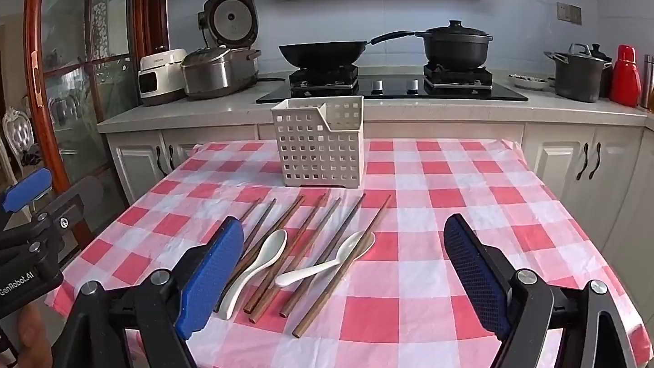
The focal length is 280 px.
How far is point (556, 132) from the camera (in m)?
0.635
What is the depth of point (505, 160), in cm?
54.0
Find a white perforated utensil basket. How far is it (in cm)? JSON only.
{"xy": [318, 132], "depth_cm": 45.4}
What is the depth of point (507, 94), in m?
0.722
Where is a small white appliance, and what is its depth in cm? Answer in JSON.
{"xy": [159, 75], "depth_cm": 94.8}
